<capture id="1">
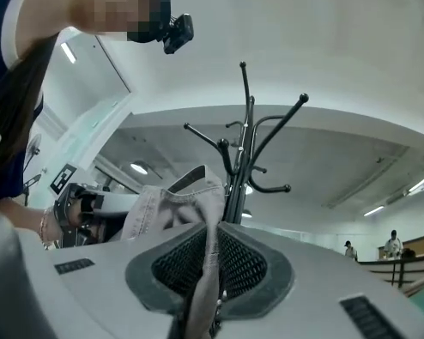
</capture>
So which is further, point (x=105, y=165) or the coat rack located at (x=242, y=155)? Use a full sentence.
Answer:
Looking at point (x=105, y=165) and the coat rack located at (x=242, y=155), the one further back is point (x=105, y=165).
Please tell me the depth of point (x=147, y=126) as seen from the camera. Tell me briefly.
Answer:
From the lens, point (x=147, y=126) is about 1.49 m away.
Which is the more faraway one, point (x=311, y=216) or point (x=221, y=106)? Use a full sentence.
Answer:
Between point (x=311, y=216) and point (x=221, y=106), the greater distance from the camera belongs to point (x=311, y=216).
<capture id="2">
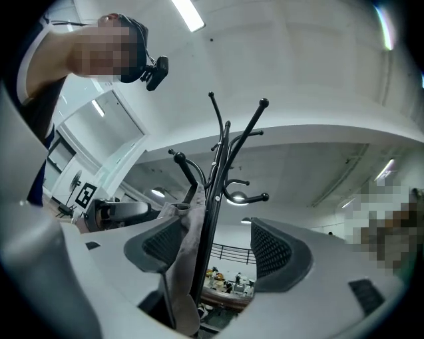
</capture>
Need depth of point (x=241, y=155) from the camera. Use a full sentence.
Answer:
From the viewpoint of this photo, point (x=241, y=155) is 2.77 m away.
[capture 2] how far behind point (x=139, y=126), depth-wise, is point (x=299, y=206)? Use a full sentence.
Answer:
The camera's distance to point (x=299, y=206) is greater than its distance to point (x=139, y=126) by 2.58 m.
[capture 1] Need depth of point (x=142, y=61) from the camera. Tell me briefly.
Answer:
Point (x=142, y=61) has a depth from the camera of 1.26 m.
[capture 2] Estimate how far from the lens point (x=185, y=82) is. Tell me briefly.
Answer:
The camera's distance to point (x=185, y=82) comes out to 1.44 m.
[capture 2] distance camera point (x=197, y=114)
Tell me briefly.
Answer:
Point (x=197, y=114) appears at a camera distance of 1.81 m.
